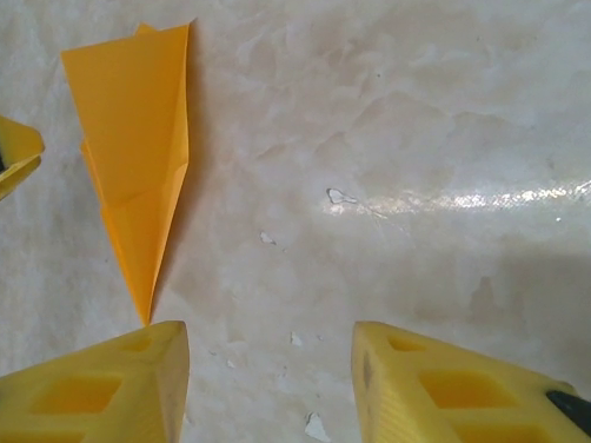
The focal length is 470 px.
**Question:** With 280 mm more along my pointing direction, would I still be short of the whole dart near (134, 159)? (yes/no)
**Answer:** no

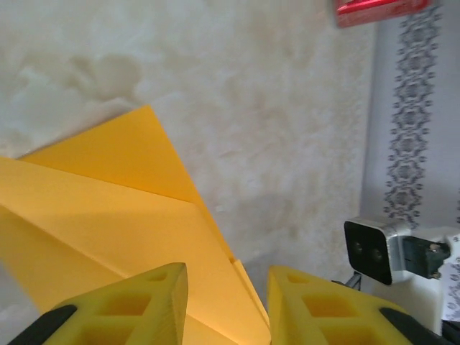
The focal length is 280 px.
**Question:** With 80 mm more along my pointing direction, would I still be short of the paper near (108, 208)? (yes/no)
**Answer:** no

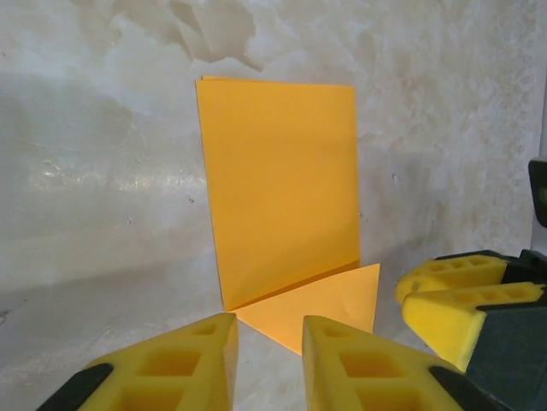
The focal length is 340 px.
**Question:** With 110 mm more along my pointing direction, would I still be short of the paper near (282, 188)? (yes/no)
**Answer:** no

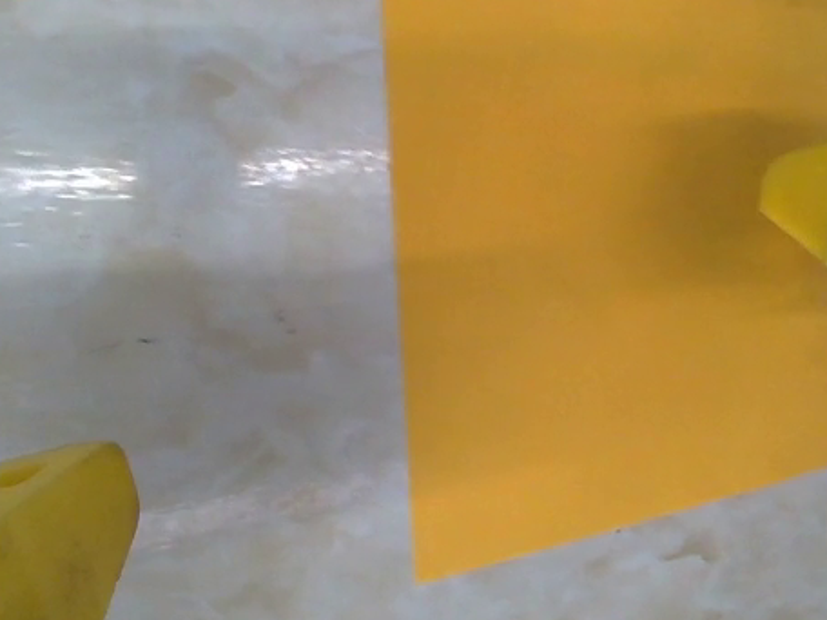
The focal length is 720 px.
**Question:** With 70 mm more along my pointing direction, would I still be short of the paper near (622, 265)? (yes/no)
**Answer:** yes

